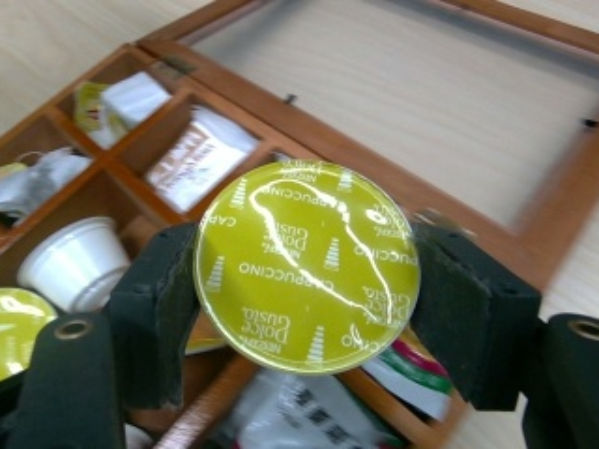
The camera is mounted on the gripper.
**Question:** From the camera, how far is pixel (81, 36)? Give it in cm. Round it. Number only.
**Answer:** 33

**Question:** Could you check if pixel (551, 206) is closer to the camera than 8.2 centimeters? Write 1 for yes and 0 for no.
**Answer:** 0

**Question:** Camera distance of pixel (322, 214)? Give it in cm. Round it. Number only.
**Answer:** 9

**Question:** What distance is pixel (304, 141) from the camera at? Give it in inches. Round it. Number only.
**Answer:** 8

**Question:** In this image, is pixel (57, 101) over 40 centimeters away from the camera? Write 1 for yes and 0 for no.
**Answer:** 0

